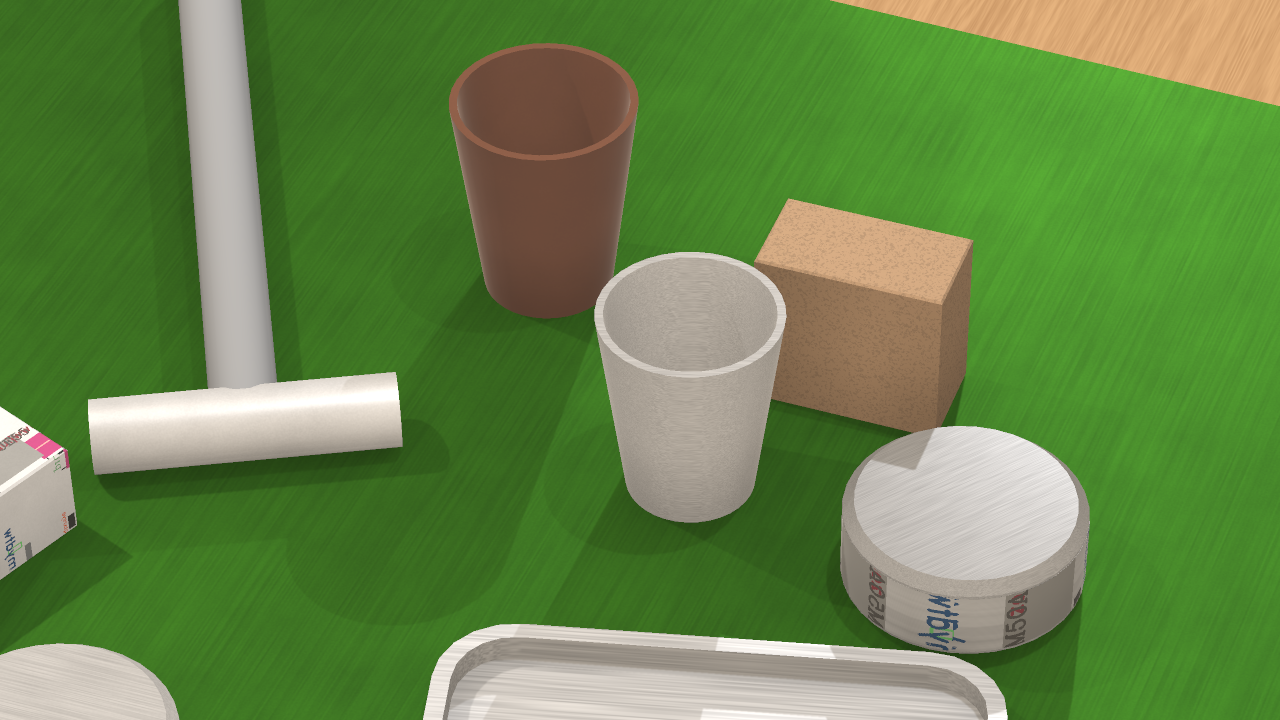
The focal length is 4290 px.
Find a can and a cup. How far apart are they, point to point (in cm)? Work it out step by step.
Can: pixel (964, 539), depth ≈ 145.5 cm
Cup: pixel (545, 171), depth ≈ 153.7 cm
Gap in the image plane ≈ 19.3 cm
Depth gap = 153.7 − 145.5 = 8.2 cm
Total distance = √(gap in the image plane² + depth gap²) = √(19.3² + 8.2²) = 21.0 cm
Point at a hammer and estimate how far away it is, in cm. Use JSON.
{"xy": [235, 304], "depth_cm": 156.5}
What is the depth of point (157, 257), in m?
1.625
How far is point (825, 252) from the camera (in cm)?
152.3
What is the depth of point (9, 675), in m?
1.411
